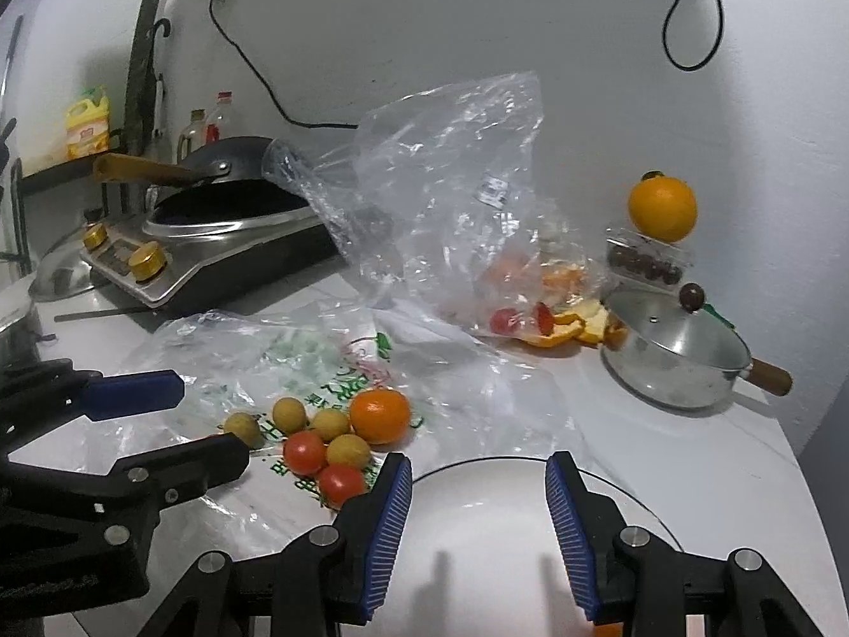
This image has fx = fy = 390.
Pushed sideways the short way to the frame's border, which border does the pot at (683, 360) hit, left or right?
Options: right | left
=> right
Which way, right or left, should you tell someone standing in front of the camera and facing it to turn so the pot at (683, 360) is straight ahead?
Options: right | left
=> left
